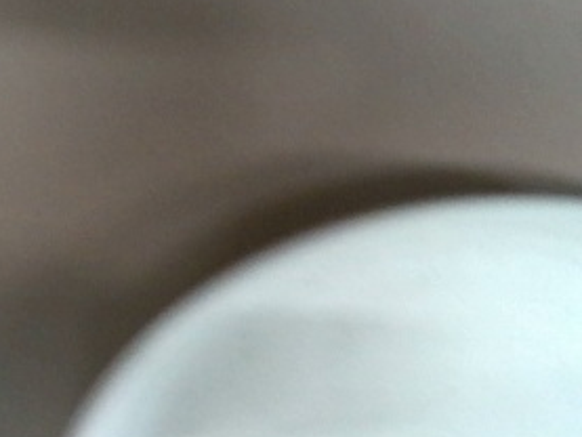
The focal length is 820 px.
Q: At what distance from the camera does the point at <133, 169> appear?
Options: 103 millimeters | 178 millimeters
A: 178 millimeters
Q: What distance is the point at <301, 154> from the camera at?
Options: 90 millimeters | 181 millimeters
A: 181 millimeters
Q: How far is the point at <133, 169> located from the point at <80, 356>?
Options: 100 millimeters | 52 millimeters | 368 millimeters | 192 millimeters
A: 52 millimeters
